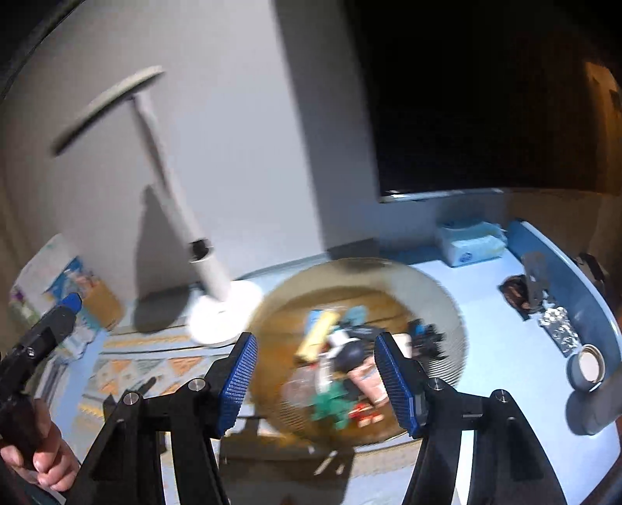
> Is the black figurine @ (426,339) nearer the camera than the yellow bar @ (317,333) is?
yes
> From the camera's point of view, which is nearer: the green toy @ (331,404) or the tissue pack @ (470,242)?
green toy
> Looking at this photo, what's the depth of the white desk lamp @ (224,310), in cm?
42.0
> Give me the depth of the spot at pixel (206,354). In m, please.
0.367
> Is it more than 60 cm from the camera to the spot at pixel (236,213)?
no
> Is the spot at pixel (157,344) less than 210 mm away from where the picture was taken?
no
